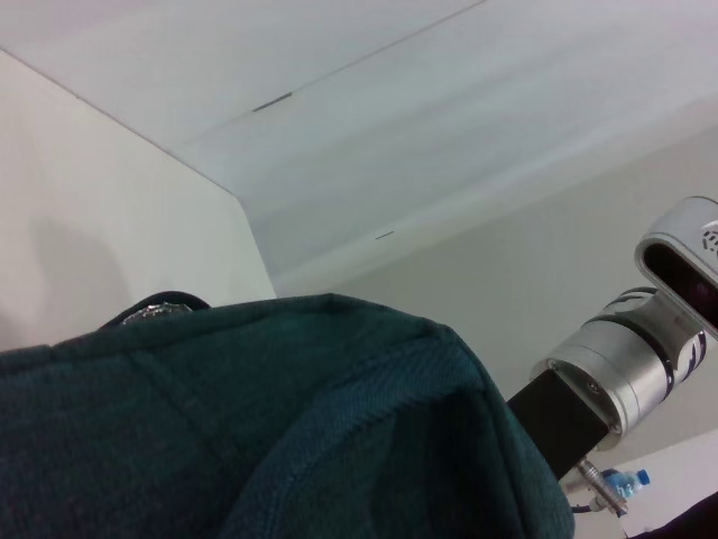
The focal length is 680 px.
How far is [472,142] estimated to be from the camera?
3.246 feet

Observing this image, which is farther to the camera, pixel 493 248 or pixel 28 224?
pixel 493 248

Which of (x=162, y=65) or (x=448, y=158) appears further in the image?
(x=448, y=158)

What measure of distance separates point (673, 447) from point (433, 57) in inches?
47.50

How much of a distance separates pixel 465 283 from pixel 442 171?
54.7cm

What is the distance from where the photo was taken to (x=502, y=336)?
1561mm

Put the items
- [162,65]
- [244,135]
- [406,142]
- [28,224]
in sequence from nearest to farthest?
[28,224], [162,65], [244,135], [406,142]

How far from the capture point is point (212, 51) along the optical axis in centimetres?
57.0

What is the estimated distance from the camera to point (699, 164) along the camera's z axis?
1461mm

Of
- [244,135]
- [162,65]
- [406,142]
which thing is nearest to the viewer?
[162,65]

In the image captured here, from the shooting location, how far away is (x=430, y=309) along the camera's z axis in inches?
62.64

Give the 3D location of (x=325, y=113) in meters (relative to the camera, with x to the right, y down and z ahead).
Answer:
(-0.029, -0.175, 0.753)

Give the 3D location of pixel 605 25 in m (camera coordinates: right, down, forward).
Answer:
(0.273, -0.267, 0.746)

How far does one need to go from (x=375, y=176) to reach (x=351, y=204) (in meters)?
0.11

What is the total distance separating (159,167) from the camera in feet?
2.31

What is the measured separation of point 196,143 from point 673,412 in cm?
122.8

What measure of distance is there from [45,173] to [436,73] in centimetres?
42.1

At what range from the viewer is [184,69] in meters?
0.58

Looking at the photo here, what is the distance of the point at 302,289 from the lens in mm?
1619

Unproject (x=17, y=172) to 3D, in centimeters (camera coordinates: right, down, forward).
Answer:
(-21.7, -6.5, 44.8)

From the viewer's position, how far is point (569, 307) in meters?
1.53

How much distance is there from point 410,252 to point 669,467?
0.81 meters

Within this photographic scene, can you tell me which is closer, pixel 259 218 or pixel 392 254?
pixel 259 218
